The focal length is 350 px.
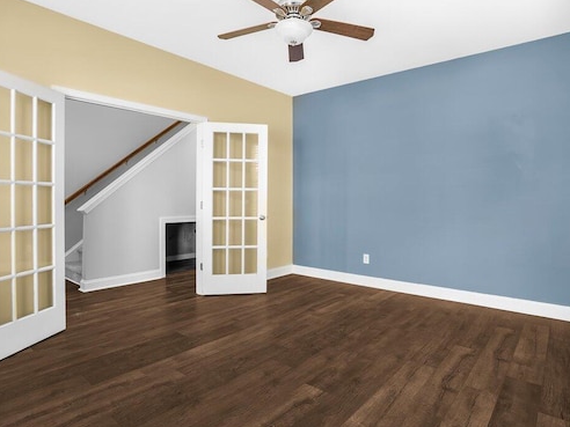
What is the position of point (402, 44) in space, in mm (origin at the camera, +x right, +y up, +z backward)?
(1146, 1657, -3463)

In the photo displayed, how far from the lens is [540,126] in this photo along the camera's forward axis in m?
3.35

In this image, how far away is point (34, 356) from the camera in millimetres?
2431

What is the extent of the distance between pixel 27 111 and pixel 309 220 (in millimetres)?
3490

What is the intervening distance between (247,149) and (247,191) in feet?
1.67

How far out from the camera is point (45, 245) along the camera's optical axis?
110 inches

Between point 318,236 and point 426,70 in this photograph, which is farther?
point 318,236

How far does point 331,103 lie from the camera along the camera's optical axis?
480 cm

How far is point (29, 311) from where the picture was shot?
8.81 ft

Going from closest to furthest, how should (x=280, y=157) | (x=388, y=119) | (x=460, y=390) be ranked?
(x=460, y=390) → (x=388, y=119) → (x=280, y=157)

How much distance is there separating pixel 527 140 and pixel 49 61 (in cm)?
430

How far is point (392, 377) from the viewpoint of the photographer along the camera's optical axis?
222cm

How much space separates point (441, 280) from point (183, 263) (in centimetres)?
403

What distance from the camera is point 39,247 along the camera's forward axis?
2737 millimetres

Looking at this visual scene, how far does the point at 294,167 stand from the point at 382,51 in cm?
207

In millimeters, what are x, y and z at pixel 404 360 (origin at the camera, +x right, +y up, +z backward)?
(813, -1000, -2453)

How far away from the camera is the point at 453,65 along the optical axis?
3817 millimetres

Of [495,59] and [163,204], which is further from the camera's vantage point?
[163,204]

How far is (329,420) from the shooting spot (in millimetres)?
1786

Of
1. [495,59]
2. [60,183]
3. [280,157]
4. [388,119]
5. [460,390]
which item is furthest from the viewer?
[280,157]

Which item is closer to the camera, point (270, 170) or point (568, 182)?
point (568, 182)

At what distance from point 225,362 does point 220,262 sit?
1.92 metres

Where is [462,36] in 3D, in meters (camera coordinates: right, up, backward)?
(1.65, 1.65, -3.31)
